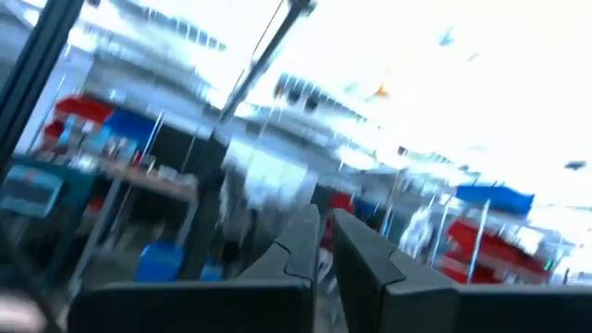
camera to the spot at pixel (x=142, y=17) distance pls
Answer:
3357 millimeters
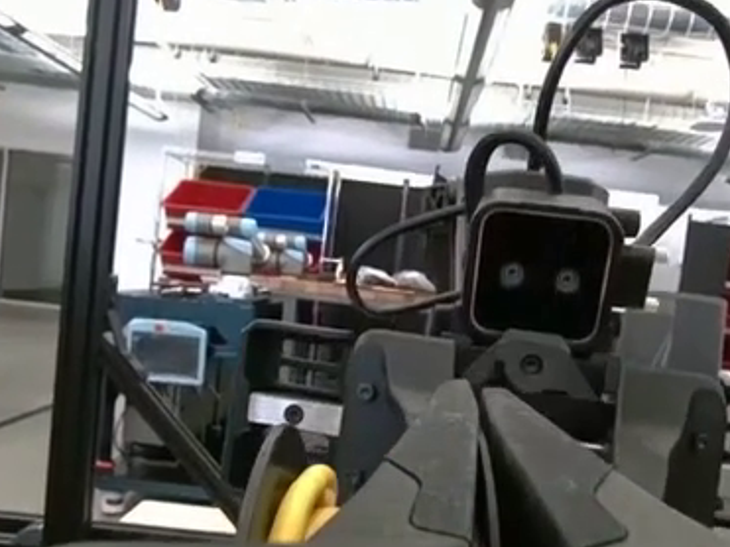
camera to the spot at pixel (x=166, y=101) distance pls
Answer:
5147 millimeters
